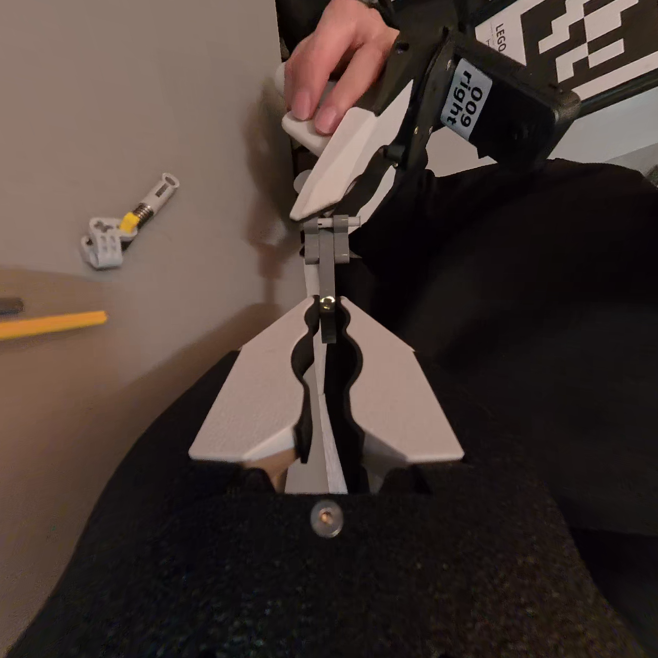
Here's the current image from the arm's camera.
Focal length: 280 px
Which is the more distant of the spot at pixel (518, 433) and the yellow rod at (53, 326)?
Answer:
spot at pixel (518, 433)
Which has the larger depth value, the spot at pixel (422, 291) or the spot at pixel (369, 407)?
Answer:
spot at pixel (422, 291)
Please report the distance between the lens and the spot at pixel (270, 103). Give it in m. Leave out the unit.
Answer:
0.242
Let me know the depth of the spot at pixel (106, 200). Give it in m. Leave out the unit.
Answer:
0.119
The spot at pixel (221, 213) and the spot at pixel (528, 399): which one is nearer to the camera?
Answer:
spot at pixel (221, 213)
